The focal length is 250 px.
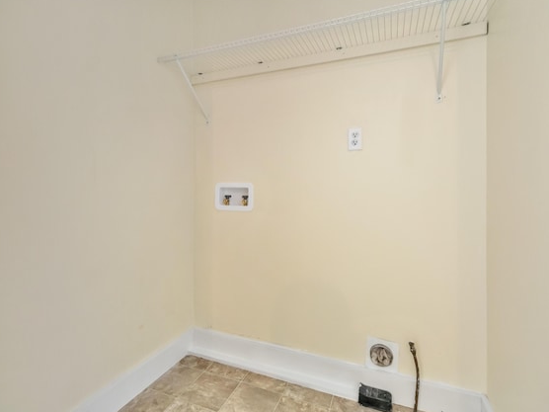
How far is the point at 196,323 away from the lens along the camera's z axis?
1.68 m

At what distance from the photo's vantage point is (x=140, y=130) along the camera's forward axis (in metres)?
1.29

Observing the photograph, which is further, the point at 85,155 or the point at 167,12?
the point at 167,12

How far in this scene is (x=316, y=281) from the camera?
56.3 inches

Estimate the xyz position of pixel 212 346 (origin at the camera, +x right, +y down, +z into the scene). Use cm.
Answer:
(-40, 90, 162)

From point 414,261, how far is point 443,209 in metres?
0.28

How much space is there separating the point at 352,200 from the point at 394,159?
10.9 inches

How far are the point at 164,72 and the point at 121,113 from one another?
0.42 m

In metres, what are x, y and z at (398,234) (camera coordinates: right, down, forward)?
(0.61, 0.14, 1.30)

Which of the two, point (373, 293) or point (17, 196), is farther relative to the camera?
point (373, 293)

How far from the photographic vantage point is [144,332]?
4.36ft

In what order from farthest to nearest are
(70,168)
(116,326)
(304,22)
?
(304,22) > (116,326) > (70,168)

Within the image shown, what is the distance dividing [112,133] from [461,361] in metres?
1.91

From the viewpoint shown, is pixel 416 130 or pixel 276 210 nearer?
pixel 416 130

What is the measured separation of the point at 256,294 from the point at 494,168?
51.4 inches

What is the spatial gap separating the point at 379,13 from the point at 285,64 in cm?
54

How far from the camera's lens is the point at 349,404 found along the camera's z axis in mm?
1275

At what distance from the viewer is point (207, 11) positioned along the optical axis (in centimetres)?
163

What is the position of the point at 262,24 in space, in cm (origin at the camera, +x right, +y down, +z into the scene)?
(-8, -109, 151)

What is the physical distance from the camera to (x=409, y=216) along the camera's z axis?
4.21 feet

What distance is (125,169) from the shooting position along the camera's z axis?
3.98 feet

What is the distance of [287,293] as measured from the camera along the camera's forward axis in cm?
148

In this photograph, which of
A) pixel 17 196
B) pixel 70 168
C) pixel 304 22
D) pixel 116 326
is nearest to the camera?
pixel 17 196
